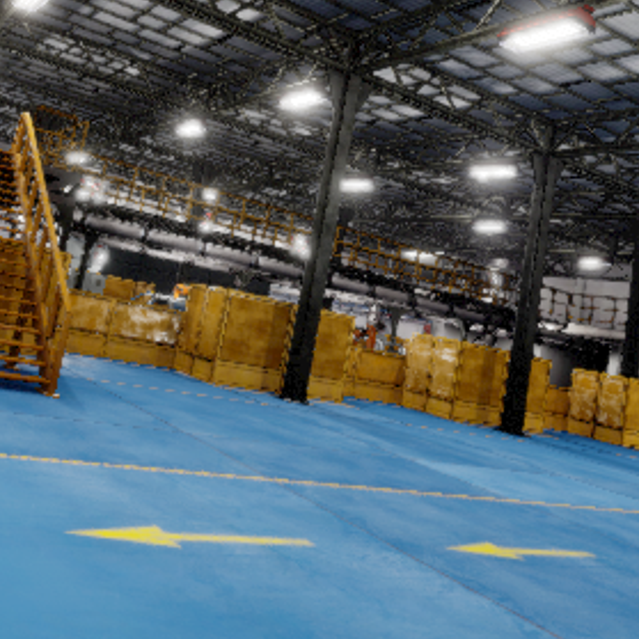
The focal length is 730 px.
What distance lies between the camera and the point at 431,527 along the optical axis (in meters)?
8.02

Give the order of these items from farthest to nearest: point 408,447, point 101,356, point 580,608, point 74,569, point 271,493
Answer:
point 101,356 → point 408,447 → point 271,493 → point 580,608 → point 74,569

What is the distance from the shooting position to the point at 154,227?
22071 millimetres

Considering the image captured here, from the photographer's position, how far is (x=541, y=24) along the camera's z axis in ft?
43.1

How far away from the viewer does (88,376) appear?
44.6ft

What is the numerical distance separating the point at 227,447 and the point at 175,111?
21.4 m

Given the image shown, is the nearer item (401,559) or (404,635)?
(404,635)

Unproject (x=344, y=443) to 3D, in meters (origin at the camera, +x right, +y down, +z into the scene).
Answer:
(0.29, 1.90, 12.65)

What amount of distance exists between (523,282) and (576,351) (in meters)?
19.2

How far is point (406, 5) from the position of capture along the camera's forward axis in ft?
52.7

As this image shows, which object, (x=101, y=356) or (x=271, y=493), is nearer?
(x=271, y=493)

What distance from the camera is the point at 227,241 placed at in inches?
996

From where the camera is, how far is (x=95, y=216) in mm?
20401

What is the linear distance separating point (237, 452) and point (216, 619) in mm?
5206

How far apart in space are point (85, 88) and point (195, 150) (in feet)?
28.3

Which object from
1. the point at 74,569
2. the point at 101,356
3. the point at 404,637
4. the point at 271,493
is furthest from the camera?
the point at 101,356

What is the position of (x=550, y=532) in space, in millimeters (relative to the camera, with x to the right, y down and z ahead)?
(2468, 2266, 9283)

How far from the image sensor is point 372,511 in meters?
8.08

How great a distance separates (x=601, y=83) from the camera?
1905cm

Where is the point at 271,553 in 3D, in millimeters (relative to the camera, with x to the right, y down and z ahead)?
(-419, 1679, 5835)

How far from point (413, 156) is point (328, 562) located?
25188mm

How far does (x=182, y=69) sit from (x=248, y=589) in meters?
20.8

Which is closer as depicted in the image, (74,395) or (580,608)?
(580,608)
